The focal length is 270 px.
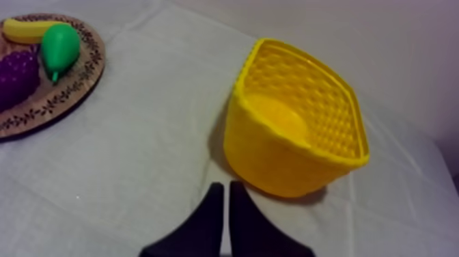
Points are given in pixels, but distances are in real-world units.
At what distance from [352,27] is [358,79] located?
0.487 ft

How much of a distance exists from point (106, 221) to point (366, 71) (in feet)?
2.205

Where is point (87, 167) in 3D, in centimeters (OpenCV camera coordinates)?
(-16.5, 4.2, 25.8)

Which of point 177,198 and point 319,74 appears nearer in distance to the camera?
point 177,198

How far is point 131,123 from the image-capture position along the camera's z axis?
1.053 ft

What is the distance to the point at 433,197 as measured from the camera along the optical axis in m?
0.481

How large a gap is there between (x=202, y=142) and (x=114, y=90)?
14.7 cm

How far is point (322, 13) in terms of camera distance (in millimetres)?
570

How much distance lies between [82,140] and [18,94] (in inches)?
4.40

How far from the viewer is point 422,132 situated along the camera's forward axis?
0.698 metres

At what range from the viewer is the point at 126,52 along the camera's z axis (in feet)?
1.347

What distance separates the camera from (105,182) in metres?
0.256

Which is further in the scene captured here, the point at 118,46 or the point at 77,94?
the point at 118,46

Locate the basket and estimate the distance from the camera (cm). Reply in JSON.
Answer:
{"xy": [293, 123], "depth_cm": 44.6}

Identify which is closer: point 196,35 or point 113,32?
point 113,32

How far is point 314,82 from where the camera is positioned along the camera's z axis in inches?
16.90

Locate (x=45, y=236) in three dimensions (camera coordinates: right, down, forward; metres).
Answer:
(-0.183, 0.102, 0.190)

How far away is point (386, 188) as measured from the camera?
433 millimetres
